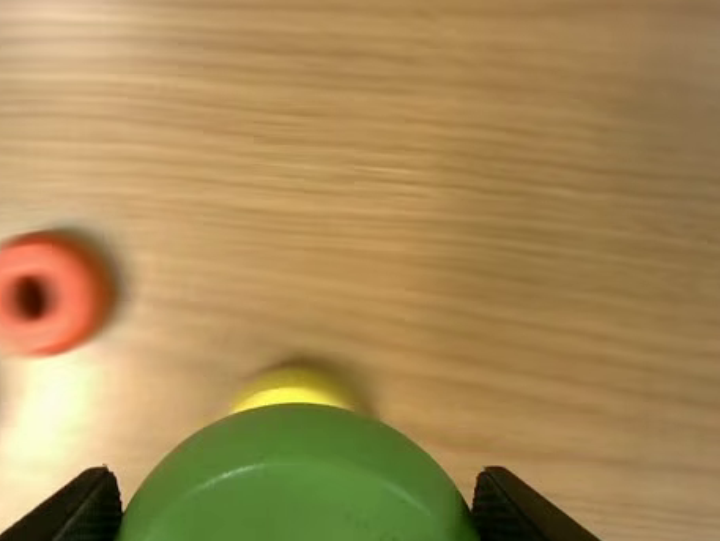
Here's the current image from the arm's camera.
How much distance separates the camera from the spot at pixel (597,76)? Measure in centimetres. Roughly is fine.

22 centimetres

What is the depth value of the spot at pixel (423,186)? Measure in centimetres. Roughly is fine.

22 centimetres

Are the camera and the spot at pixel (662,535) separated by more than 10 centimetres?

yep

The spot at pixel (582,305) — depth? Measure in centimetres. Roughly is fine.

23 centimetres

